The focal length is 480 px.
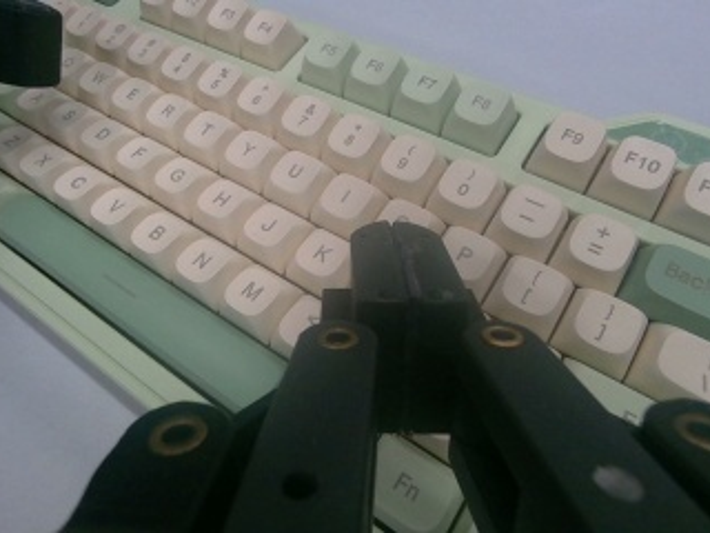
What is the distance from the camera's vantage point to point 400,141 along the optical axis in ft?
0.470

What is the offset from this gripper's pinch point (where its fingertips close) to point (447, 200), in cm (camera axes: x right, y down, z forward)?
(1.6, -2.5, 2.1)

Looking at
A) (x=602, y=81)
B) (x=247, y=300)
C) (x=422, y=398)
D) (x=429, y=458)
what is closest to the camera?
(x=422, y=398)

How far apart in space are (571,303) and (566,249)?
0.014m

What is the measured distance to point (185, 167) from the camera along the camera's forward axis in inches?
6.04

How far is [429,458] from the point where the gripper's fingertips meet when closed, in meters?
0.037

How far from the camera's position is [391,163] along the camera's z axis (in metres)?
0.141

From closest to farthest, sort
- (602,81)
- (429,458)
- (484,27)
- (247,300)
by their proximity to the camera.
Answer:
(429,458) → (247,300) → (602,81) → (484,27)

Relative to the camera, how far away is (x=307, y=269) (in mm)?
131

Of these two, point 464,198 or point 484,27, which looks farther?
point 484,27

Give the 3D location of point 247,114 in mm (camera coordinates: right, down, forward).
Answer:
(-36, -50, 159)

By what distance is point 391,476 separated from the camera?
104 mm

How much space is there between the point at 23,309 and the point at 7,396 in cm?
3.0

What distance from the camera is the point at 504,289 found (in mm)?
121

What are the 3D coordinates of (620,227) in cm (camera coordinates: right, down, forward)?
(6.7, -1.0, 12.2)

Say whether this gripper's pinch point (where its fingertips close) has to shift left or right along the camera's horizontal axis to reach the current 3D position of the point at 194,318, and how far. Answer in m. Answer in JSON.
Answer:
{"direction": "left", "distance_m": 0.052}

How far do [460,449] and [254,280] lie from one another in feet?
0.243

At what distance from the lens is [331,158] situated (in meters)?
0.149

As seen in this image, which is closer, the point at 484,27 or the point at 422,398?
the point at 422,398

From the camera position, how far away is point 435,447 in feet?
0.353

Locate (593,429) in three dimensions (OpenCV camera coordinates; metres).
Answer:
(0.027, 0.019, 0.055)

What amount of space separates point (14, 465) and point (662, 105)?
0.848ft

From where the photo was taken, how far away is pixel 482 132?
14.3 centimetres

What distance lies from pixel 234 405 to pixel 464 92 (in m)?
0.111

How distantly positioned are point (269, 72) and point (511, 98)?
8.7cm

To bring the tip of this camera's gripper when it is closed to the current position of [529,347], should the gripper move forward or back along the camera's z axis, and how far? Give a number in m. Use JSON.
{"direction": "back", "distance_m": 0.041}
